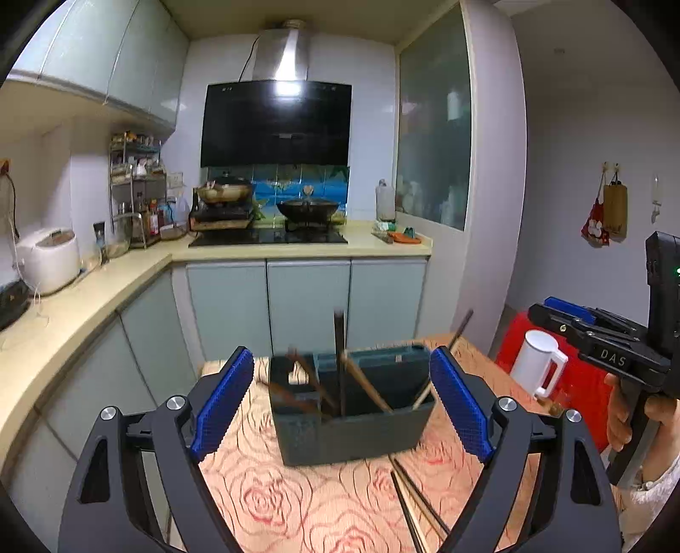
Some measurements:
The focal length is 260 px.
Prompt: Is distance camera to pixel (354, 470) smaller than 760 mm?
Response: Yes

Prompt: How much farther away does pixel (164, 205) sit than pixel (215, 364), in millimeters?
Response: Roughly 711 mm

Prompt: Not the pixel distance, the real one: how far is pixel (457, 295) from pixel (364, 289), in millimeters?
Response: Roughly 424 mm

